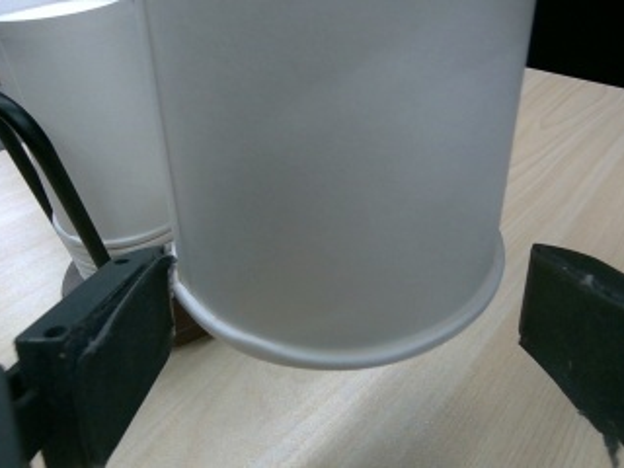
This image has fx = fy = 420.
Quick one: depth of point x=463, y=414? 17.5cm
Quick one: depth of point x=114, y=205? 17.6cm
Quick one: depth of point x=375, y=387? 18.6cm
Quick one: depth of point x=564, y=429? 16.9cm
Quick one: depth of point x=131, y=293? 7.6cm
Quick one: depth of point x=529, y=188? 29.4cm
